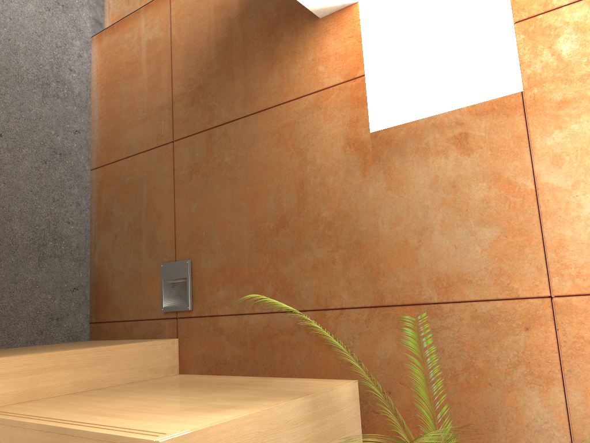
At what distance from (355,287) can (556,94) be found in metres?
1.02

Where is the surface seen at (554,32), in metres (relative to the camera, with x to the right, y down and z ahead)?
(0.89, -0.65, 1.75)

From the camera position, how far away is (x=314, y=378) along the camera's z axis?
217cm

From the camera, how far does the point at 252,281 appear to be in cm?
242

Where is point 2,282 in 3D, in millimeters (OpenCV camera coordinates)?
(-1582, 329, 2765)

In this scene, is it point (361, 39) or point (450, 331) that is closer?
point (450, 331)

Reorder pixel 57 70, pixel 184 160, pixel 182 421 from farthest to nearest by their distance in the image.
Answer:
pixel 57 70, pixel 184 160, pixel 182 421

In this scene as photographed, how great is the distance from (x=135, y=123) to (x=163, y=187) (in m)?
0.50

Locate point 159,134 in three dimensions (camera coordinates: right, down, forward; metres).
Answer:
(-0.78, -0.50, 2.93)

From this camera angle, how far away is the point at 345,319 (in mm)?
2109

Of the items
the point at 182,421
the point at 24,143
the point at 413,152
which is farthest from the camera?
the point at 24,143

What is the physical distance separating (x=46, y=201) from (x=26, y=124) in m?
0.46

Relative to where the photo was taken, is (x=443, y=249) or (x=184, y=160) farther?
(x=184, y=160)

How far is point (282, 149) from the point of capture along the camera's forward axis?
94.4 inches

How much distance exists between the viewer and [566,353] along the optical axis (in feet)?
5.36

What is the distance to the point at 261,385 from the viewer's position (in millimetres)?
2064

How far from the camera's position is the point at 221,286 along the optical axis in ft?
8.31

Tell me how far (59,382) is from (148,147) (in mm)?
1398

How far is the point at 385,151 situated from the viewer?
6.83 feet

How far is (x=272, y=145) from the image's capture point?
244 centimetres

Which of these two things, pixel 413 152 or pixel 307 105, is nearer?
pixel 413 152

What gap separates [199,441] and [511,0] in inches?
70.6

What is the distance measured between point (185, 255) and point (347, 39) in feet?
4.43
